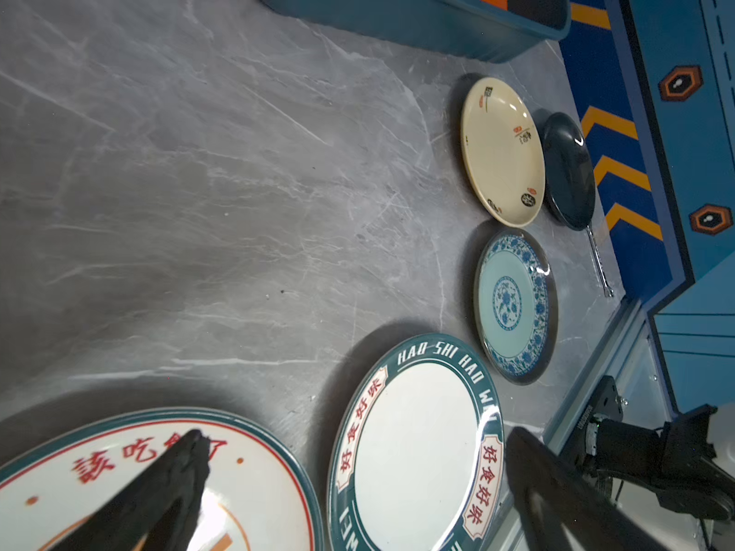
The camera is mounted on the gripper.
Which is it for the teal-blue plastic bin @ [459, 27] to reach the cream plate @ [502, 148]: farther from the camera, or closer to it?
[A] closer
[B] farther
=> [B]
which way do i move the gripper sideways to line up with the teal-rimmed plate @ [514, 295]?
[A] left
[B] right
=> [B]
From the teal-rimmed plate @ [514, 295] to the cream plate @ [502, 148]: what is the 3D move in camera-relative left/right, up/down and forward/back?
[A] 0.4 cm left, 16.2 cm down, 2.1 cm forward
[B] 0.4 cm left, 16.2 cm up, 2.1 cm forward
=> [B]
